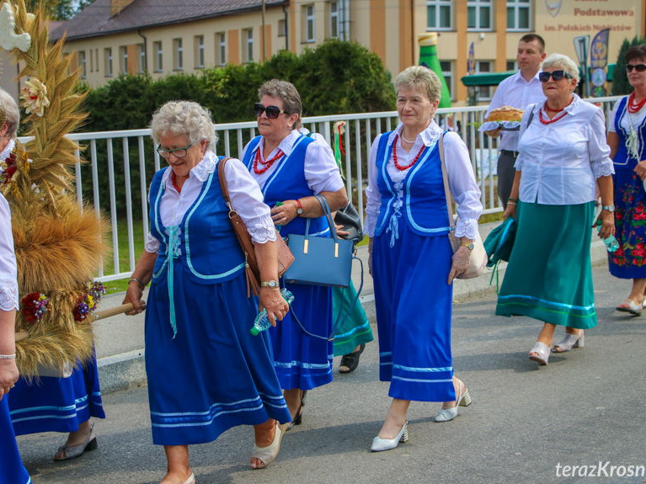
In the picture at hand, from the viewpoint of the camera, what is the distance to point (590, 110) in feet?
18.2

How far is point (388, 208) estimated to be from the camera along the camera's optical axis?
4.43 m

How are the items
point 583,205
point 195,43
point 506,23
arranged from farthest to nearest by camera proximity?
point 195,43 > point 506,23 > point 583,205

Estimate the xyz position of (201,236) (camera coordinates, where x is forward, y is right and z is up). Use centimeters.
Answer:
(357, -52, 3)

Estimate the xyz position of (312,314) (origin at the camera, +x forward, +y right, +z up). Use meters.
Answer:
(4.47, -0.06, -0.39)

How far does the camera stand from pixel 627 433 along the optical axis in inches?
166

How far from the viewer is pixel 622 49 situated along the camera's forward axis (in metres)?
33.4

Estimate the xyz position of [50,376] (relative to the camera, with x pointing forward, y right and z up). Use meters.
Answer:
(3.82, -1.26, -0.62)

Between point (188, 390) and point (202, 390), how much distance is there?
0.06 meters

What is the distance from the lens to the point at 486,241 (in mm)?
5924

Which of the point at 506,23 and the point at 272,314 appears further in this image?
the point at 506,23

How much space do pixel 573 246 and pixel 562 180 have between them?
1.51 feet

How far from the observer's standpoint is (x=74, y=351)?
3475 mm

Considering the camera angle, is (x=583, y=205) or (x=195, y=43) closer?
(x=583, y=205)

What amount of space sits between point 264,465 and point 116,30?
5637 cm

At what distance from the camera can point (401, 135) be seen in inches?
177

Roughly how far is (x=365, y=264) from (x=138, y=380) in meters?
3.14

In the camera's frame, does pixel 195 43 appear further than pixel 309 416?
Yes

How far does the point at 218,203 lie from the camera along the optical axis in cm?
362

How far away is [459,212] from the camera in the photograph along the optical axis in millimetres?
4258

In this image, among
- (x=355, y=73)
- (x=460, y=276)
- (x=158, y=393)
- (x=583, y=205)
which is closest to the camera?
(x=158, y=393)

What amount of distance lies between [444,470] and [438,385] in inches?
18.9

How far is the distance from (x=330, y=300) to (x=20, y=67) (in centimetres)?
199
